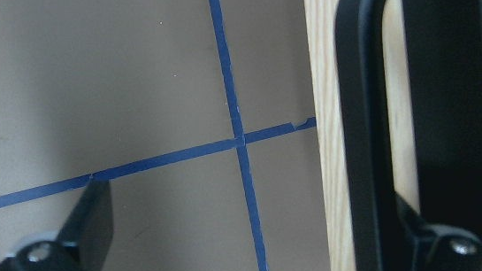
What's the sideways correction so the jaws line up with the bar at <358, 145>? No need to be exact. 31 mm right
